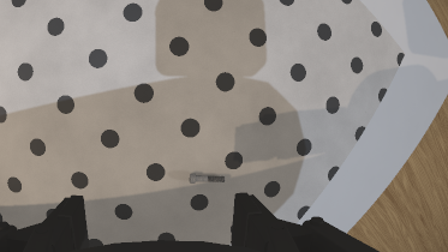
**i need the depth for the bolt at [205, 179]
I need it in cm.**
22 centimetres

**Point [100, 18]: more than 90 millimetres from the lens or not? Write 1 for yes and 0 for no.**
1

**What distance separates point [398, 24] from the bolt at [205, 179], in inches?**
9 inches

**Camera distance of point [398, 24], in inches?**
10 inches

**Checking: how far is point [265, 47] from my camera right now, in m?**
0.22 metres

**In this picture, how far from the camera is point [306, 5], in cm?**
22 centimetres

